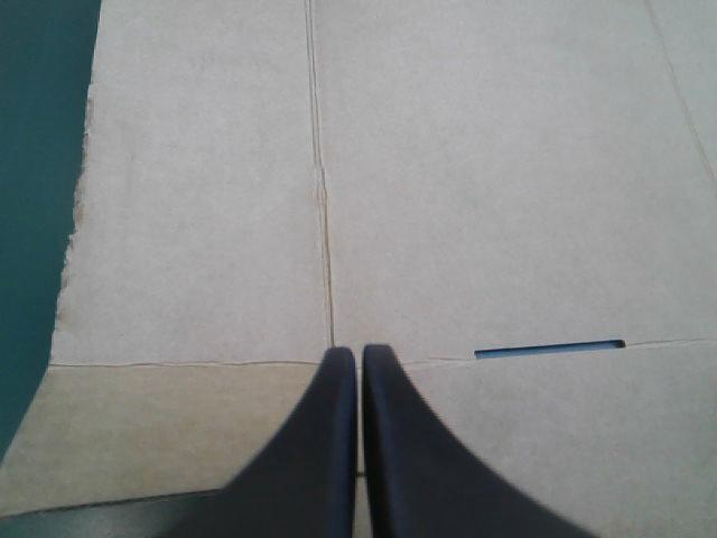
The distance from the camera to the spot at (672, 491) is twenty centimetres.
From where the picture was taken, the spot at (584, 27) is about twenty-eight centimetres away.
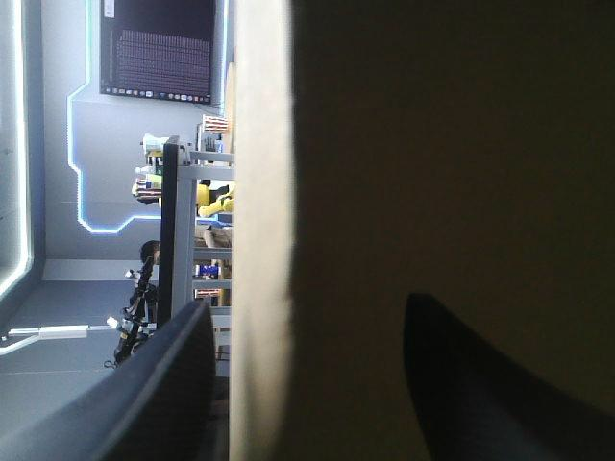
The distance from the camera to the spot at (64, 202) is five hundred fifty-nine centimetres.
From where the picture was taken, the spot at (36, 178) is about five hundred thirty-eight centimetres away.
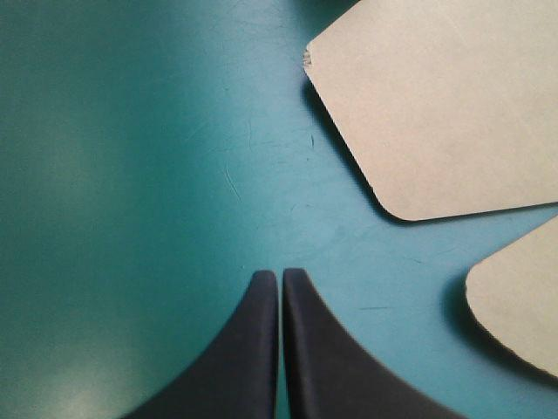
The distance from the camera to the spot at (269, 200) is twenty-three centimetres.
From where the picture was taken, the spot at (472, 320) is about twenty-one centimetres away.
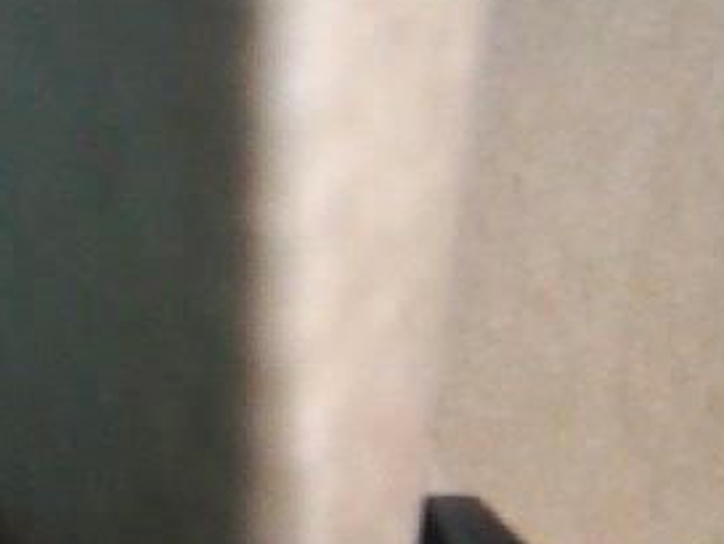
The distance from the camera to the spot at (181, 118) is seven centimetres.
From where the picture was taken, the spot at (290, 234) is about seven centimetres away.
